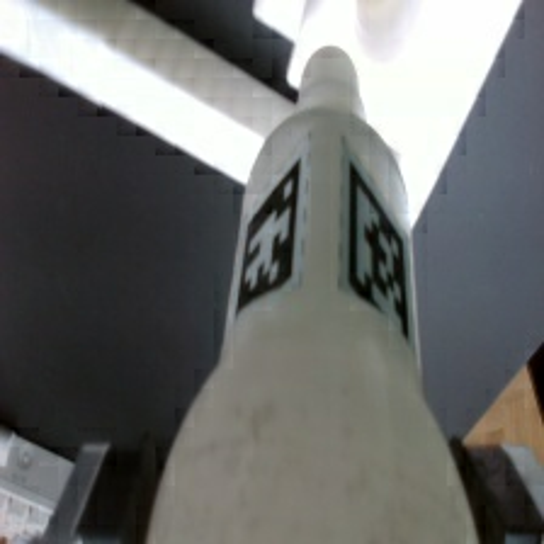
Input: In this picture, how far from the camera is the spot at x=231, y=76?
a: 9 cm
b: 21 cm
c: 14 cm
d: 32 cm
Output: b: 21 cm
Input: Estimate the camera's range to the spot at x=91, y=207.
a: 47 cm
b: 15 cm
c: 9 cm
d: 27 cm
Output: d: 27 cm
Input: Which one's nearer, the spot at x=88, y=324 or the spot at x=489, y=185?
a: the spot at x=489, y=185
b: the spot at x=88, y=324
Output: a: the spot at x=489, y=185
Input: Given the spot at x=86, y=146 and the spot at x=214, y=295, return the one closer to the camera.
a: the spot at x=214, y=295
b: the spot at x=86, y=146
Output: b: the spot at x=86, y=146
Input: Can you tell how far the spot at x=93, y=224 is from the camera?
a: 19 cm
b: 27 cm
Output: b: 27 cm
Input: Judging from the image, how far is the spot at x=214, y=295 from the spot at x=231, y=76?
a: 7 cm
b: 11 cm
Output: b: 11 cm
Input: What's the length of the vector from the spot at x=91, y=207 to the spot at x=88, y=324?
a: 13 cm
b: 8 cm
c: 22 cm
Output: b: 8 cm
Input: In three-dimensional space, how far apart are the spot at x=489, y=185 and the spot at x=93, y=224?
a: 47 cm
b: 27 cm
c: 15 cm
Output: b: 27 cm
